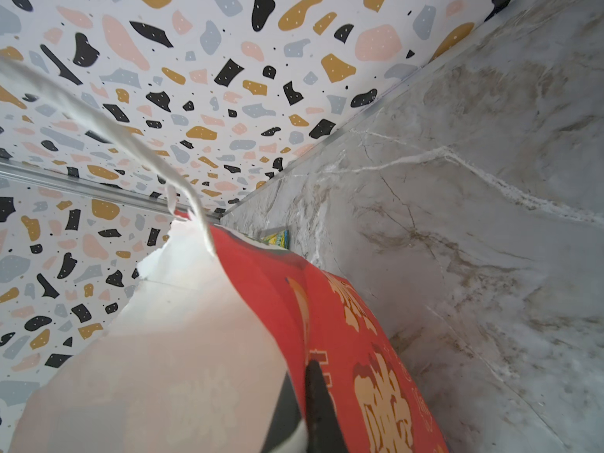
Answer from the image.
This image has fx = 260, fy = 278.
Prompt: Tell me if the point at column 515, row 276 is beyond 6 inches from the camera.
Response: yes

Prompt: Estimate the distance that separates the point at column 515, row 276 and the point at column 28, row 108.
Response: ~757 millimeters

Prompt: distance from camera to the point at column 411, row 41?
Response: ~354 millimeters

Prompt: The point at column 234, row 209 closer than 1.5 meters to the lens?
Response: yes

